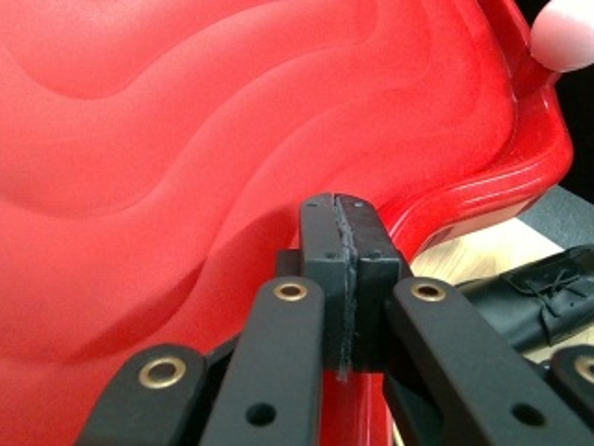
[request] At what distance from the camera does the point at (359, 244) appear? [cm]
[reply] 8.4 centimeters
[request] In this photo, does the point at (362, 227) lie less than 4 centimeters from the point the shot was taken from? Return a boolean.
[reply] False
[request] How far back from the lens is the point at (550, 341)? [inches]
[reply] 16.2 inches
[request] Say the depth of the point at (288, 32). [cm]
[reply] 12.9 centimeters
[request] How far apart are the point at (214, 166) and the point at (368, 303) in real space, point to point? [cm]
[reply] 6.0 centimeters
